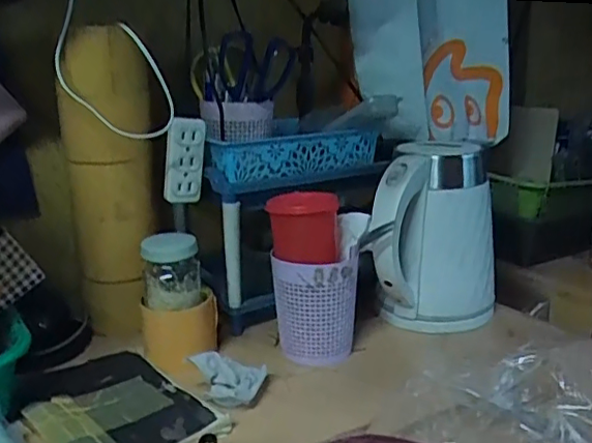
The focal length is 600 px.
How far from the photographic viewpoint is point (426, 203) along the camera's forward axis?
0.707 meters

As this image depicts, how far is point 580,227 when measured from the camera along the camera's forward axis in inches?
38.60

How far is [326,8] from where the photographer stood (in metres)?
0.788

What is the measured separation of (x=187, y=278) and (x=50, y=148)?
0.843 feet

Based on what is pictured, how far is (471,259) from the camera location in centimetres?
72.3

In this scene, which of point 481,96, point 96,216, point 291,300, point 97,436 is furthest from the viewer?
point 481,96

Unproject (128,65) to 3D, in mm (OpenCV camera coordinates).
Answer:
(-180, -168, 651)

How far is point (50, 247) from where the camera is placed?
76.7cm

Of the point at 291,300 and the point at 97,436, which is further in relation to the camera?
the point at 291,300

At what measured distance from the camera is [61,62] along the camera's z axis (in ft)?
2.090

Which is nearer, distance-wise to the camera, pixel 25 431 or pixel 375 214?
pixel 25 431

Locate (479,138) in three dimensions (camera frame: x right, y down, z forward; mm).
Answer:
(284, -129, 934)

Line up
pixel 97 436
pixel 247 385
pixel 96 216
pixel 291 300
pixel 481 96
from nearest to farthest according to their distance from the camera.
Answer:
pixel 97 436 → pixel 247 385 → pixel 291 300 → pixel 96 216 → pixel 481 96

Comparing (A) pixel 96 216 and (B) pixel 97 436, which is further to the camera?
(A) pixel 96 216

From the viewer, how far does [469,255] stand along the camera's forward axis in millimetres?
723

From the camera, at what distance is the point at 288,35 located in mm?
762

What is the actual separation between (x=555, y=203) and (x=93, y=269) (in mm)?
695

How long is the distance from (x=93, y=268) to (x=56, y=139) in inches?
6.50

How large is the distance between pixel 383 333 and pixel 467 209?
18.0 cm

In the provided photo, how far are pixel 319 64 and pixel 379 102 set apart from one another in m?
0.095

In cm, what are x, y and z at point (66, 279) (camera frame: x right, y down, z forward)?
(-29.6, 7.5, 78.0)

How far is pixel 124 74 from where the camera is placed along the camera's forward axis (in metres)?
0.654

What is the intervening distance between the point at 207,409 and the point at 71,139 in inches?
13.54
